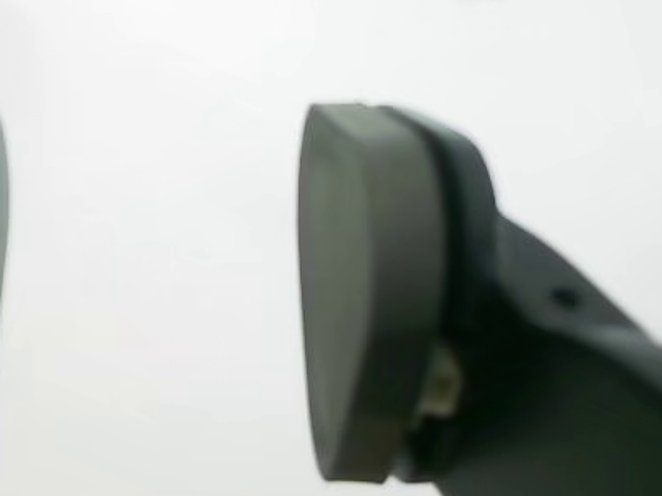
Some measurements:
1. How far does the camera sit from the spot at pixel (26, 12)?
19.3 centimetres
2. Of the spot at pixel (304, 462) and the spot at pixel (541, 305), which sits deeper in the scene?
the spot at pixel (304, 462)
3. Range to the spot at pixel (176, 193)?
21.0 centimetres
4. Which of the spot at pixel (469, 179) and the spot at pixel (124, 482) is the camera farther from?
the spot at pixel (124, 482)
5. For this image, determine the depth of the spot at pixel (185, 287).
21.6 centimetres
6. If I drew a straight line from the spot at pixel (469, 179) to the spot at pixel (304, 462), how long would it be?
15.7 centimetres
